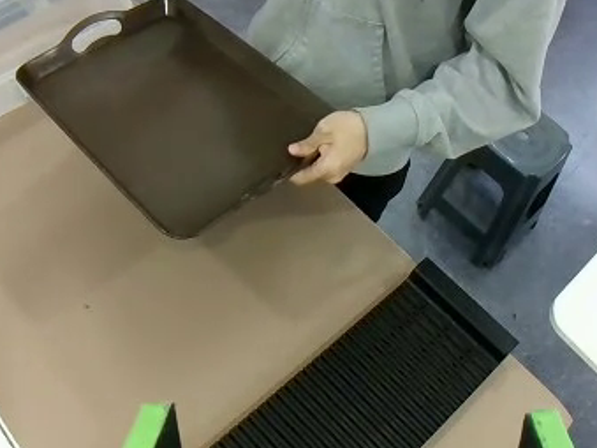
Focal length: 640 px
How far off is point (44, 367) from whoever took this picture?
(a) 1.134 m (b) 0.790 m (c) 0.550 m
b
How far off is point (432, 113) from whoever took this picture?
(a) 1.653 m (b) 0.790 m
b
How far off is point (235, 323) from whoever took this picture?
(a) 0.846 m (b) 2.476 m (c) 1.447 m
a
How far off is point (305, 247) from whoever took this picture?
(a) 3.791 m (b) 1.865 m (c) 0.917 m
c
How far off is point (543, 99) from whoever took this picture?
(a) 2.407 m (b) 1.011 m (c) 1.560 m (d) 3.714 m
a
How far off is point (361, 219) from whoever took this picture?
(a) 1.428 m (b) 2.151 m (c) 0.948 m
c
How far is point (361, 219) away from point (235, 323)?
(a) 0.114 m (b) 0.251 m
b
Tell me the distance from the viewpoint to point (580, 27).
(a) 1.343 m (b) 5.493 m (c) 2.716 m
c
